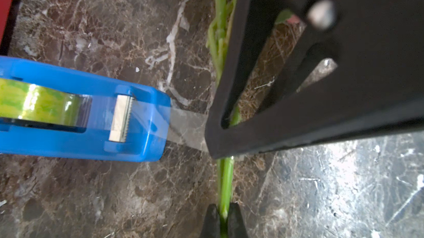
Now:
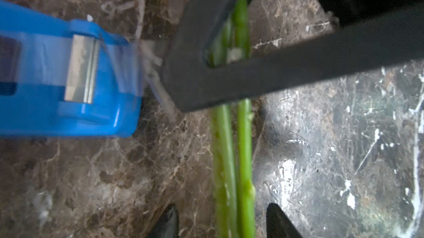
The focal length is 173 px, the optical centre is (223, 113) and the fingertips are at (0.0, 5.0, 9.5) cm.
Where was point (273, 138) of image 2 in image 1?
[283, 174]
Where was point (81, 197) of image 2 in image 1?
[121, 204]
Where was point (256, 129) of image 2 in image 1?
[265, 163]
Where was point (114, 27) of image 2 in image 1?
[153, 75]
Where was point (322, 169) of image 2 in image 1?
[341, 214]
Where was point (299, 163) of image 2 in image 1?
[311, 203]
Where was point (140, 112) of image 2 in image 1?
[166, 142]
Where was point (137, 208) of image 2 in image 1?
[159, 220]
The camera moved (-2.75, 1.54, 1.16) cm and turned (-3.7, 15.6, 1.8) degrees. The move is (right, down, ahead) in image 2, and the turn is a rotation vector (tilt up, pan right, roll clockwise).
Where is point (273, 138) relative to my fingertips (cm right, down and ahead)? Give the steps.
Match in image 1: (283, 174)
Lens distortion: small
With the camera's turn undone = (283, 174) rotated by (3.7, -15.6, -1.8) degrees = (235, 158)
Disparity in x = 235 − 273 = -38 px
Pixels from centre = 235 − 223 = 12 px
Depth = (focal length × move right − pixels from centre × move ahead) ÷ disparity = (173 × (-2.75) − 12 × 1.16) ÷ (-38) = (-475.75 − 13.92) ÷ (-38) = -489.67 ÷ (-38) = 12.9 cm
Right of the camera ≈ 3.8 cm
Down from the camera ≈ 1.7 cm
Offset = (right, down, depth) − fingertips = (3.8, 1.7, 12.9) − (0.0, 5.0, 9.5) = (3.8, -3.3, 3.4) cm
Between the fingers? no
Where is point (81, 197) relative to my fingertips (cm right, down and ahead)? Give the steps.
Match in image 1: (121, 204)
Lens distortion: small
With the camera's turn undone = (121, 204) rotated by (3.7, -15.6, -1.8) degrees = (53, 214)
Disparity in x = 53 − 81 = -28 px
Pixels from centre = 53 − 223 = -170 px
Depth = (focal length × move right − pixels from centre × move ahead) ÷ disparity = (173 × (-2.75) − (-170) × 1.16) ÷ (-28) = (-475.75 − (-197.2)) ÷ (-28) = -278.55 ÷ (-28) = 9.9 cm
Right of the camera ≈ -8.2 cm
Down from the camera ≈ 4.5 cm
Offset = (right, down, depth) − fingertips = (-8.2, 4.5, 9.9) − (0.0, 5.0, 9.5) = (-8.2, -0.5, 0.4) cm
Between the fingers? no
